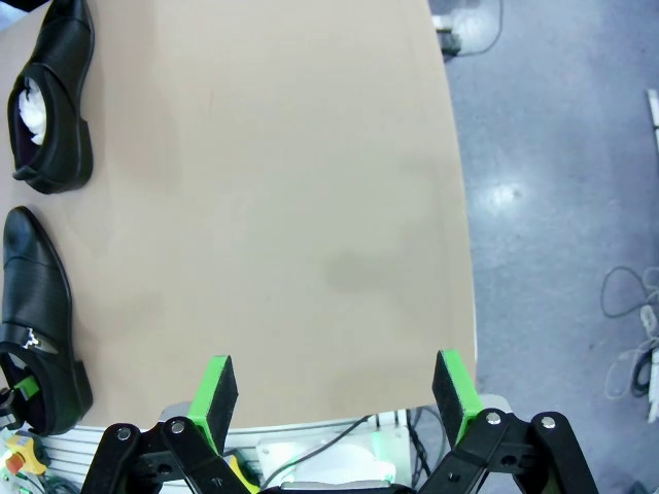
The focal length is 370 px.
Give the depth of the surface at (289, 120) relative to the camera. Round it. Along the camera's viewing axis, the surface at (289, 120) is 35cm out.
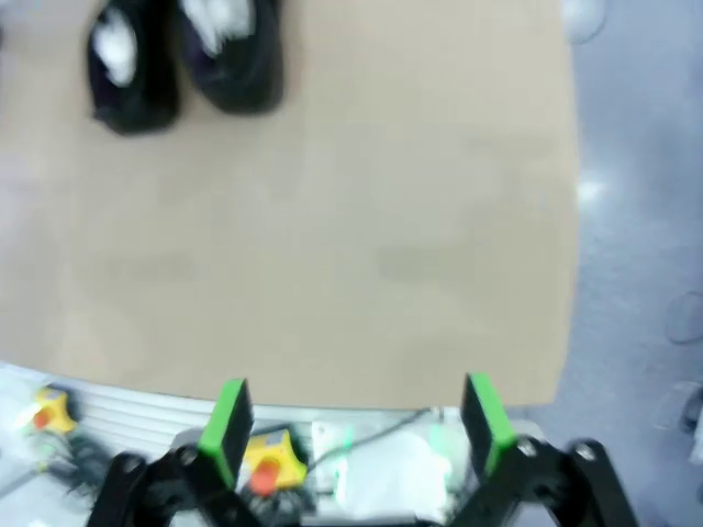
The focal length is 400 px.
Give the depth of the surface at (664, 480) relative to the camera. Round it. Along the camera's viewing axis, the surface at (664, 480) is 144cm out.
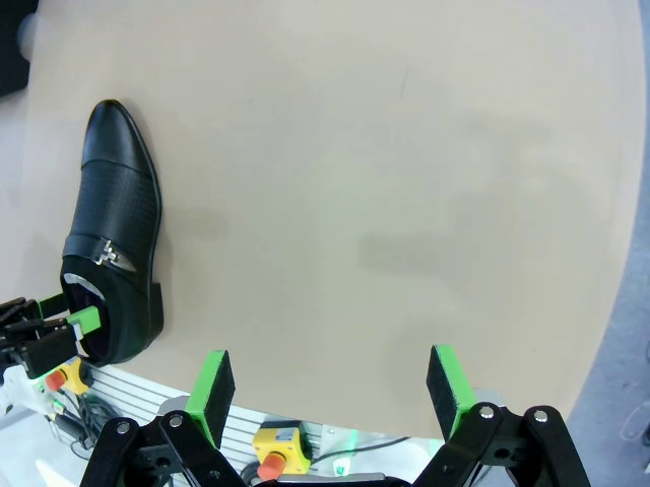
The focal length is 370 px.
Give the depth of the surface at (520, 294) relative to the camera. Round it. Along the camera's viewing axis, the surface at (520, 294) is 31cm out.
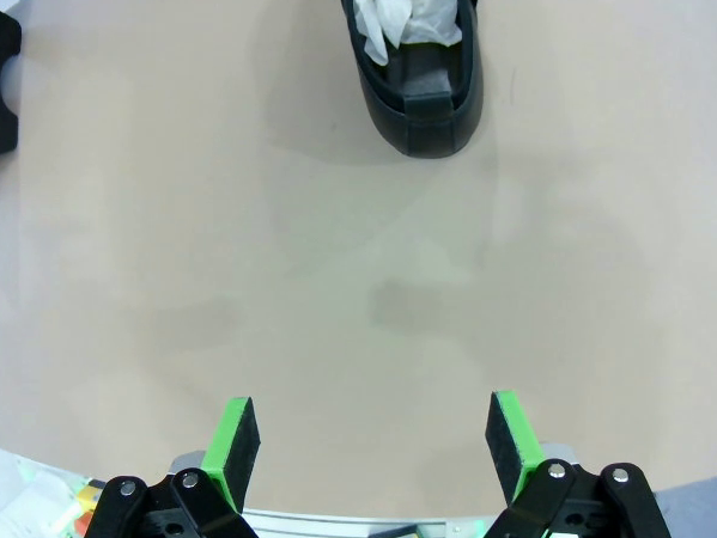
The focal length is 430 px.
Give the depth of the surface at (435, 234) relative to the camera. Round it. Along the camera's viewing axis, the surface at (435, 234) is 31cm out.
